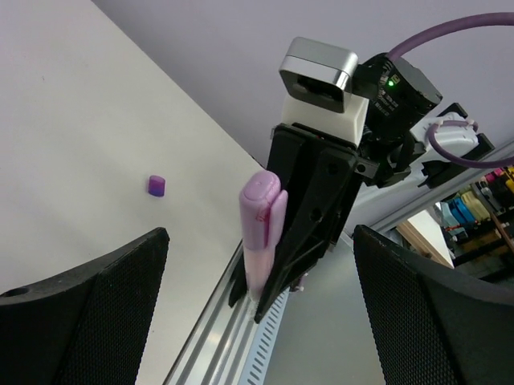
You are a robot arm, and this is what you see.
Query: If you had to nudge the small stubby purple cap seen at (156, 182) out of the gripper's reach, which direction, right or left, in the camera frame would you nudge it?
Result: Left
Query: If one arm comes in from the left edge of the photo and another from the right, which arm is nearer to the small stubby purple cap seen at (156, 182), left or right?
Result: Left
